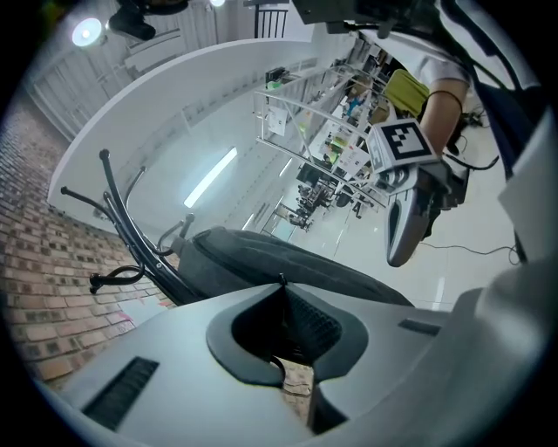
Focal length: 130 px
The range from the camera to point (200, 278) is 13 cm.
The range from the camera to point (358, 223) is 220 cm.
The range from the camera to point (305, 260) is 16 cm.
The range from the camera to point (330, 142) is 123 cm.
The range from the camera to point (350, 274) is 16 cm.
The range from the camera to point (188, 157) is 161 cm.
